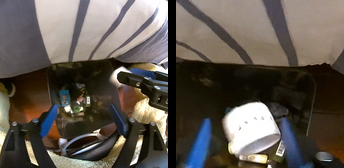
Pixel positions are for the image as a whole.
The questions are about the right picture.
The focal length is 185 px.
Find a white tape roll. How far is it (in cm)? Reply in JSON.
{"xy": [251, 131], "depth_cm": 9.1}
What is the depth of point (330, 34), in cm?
10.7
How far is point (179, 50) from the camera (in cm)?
20.1
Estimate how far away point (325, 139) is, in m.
0.376
